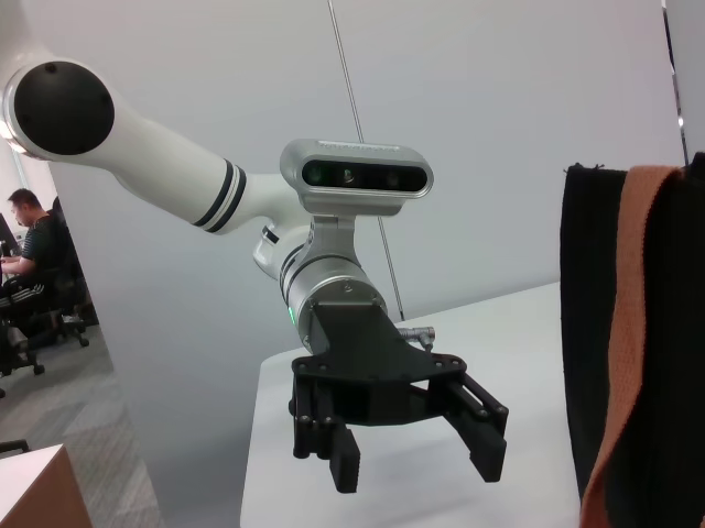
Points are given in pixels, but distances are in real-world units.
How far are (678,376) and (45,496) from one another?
1301 millimetres

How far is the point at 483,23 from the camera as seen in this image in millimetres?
806

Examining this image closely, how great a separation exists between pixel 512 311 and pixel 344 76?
1.140 ft

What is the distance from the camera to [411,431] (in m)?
0.558

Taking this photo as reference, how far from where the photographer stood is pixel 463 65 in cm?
81.4

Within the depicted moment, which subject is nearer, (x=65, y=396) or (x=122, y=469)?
(x=122, y=469)

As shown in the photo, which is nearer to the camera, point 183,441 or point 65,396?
point 183,441

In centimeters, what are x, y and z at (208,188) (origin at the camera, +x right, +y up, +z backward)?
(-11.5, 5.9, -51.0)

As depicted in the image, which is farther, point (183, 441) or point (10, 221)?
point (10, 221)

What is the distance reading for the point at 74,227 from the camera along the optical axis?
824 mm

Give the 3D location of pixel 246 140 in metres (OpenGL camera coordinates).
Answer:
(-0.138, 0.153, -0.813)

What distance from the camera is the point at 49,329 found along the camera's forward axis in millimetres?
4313

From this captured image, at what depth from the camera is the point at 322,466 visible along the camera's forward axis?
533mm

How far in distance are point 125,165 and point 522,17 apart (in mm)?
542

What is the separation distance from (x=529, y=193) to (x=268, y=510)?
53.6 centimetres

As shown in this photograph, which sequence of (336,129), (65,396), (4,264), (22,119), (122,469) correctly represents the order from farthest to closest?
1. (4,264)
2. (65,396)
3. (122,469)
4. (336,129)
5. (22,119)

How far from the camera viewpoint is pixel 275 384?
2.410ft

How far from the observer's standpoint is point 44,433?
2920 mm

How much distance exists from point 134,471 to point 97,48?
6.307 ft

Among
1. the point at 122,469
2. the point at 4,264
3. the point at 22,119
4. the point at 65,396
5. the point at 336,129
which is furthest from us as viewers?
the point at 4,264

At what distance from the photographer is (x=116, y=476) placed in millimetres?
2346

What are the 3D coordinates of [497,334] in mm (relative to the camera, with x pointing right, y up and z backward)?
(150, -76, -731)

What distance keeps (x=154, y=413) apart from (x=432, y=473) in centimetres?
51.0
